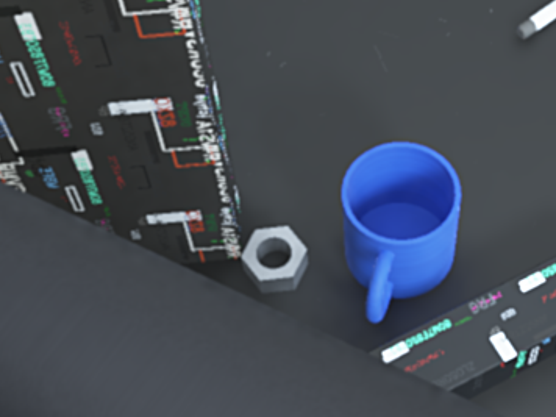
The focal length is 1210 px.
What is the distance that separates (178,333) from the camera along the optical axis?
27.8cm

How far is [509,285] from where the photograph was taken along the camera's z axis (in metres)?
0.773

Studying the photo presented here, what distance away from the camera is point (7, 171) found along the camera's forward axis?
0.726m

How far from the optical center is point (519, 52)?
2.991 ft

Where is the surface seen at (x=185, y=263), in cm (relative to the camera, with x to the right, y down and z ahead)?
(-6.4, 3.8, 84.3)

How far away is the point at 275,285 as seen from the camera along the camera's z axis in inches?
32.21

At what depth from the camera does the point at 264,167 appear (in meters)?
0.877

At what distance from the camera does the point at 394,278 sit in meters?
0.793

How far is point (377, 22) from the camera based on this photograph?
0.935 metres
